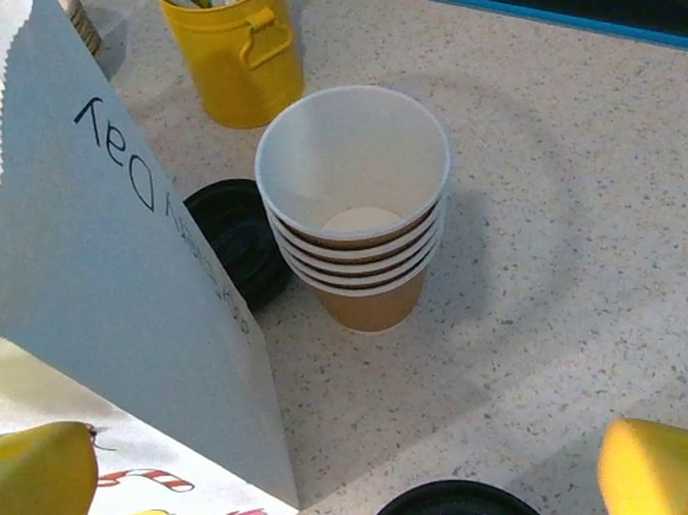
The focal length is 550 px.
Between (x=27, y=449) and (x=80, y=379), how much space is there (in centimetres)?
3.1

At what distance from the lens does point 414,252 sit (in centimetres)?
25.3

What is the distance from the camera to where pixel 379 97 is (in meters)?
0.265

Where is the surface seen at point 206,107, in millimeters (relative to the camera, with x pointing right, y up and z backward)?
(-115, 126, -456)

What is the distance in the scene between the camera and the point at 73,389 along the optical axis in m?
0.110

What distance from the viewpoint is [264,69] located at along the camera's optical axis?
1.340 ft

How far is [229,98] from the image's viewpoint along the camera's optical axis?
0.426 meters

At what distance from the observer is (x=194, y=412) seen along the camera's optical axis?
0.563ft

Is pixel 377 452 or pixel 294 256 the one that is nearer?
pixel 294 256

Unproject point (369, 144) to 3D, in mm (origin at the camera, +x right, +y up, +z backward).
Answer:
(13, 60, -290)

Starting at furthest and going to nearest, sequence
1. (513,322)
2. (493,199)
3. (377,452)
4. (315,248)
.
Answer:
(493,199), (513,322), (377,452), (315,248)

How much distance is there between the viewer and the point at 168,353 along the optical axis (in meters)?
0.163

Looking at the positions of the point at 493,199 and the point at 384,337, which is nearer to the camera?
the point at 384,337

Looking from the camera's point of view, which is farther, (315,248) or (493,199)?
(493,199)

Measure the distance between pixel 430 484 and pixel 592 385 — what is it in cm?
15.0

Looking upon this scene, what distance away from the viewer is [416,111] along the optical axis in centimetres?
25.6

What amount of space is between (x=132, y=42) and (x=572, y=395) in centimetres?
49.5

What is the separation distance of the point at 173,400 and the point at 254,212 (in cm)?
22.9

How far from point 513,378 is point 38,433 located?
291 millimetres

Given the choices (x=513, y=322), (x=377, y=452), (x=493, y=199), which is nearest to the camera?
(x=377, y=452)

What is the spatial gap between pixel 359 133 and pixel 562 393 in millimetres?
191

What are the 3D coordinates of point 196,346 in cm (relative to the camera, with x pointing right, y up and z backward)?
(-5.2, -3.1, -19.2)

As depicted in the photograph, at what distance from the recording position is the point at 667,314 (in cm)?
33.8
